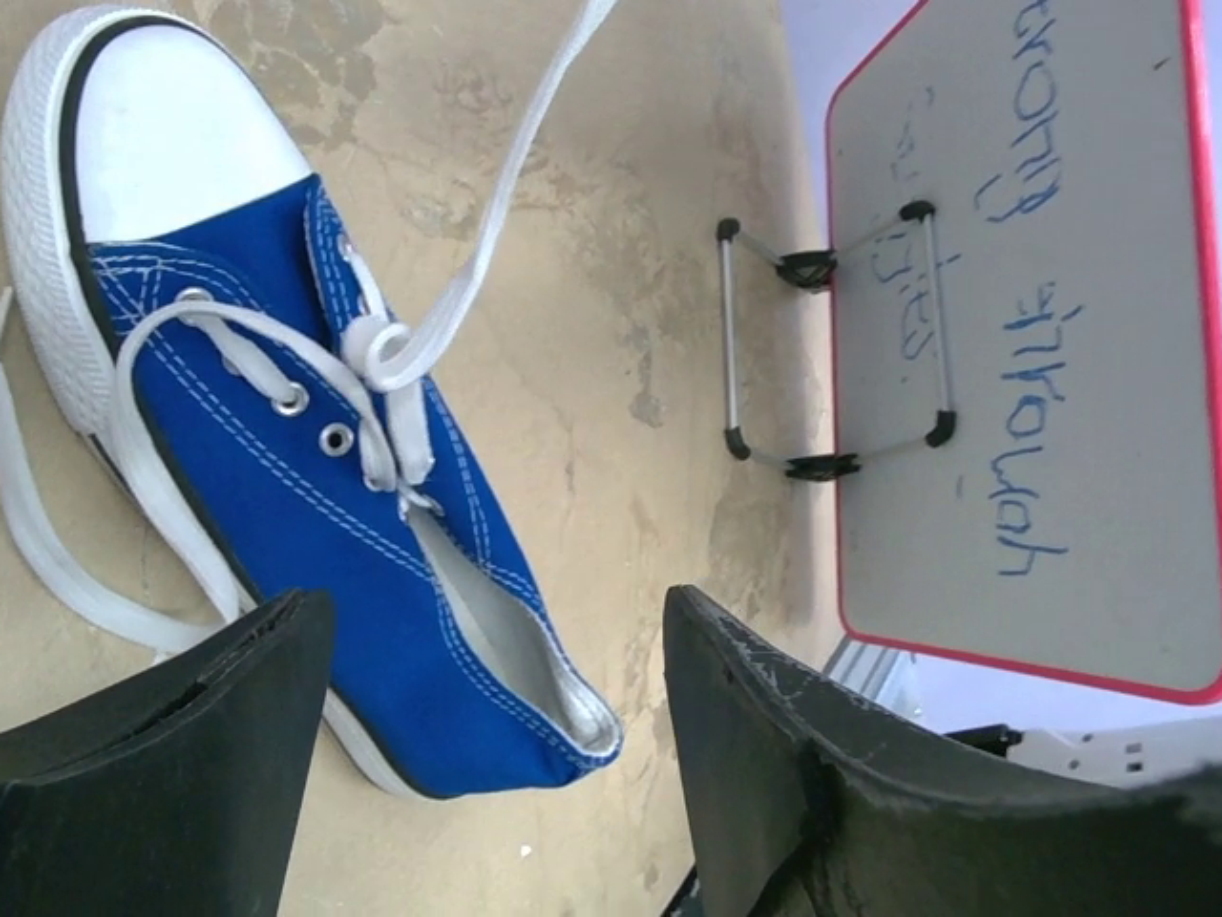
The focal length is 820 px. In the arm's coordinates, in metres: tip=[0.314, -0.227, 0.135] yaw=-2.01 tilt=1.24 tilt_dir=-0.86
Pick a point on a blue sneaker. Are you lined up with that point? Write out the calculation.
Blue sneaker: at (235, 363)
Where the gripper would land, going straight down: (158, 615)
Offset right in the image ~ -0.006 m, ignoring height (the point only appears right of the landing spot because of the viewpoint)
Offset up in the image ~ 0.062 m
Image right, in the arm's axes = (cos(yaw), sin(yaw)) = (cos(-2.01), sin(-2.01)) = (-0.425, -0.905)
Image up, in the arm's axes = (-sin(yaw), cos(yaw)) = (0.905, -0.425)
Move = offset right * image right + offset up * image up = -0.006 * (-0.425, -0.905) + 0.062 * (0.905, -0.425) = (0.059, -0.021) m
Goal = tip + move = (0.314, -0.227) + (0.059, -0.021) = (0.373, -0.248) m
Length of the move = sqrt(0.059**2 + (-0.021)**2) = 0.063 m
Lined up (within 0.02 m)? 0.063 >= 0.02, so no
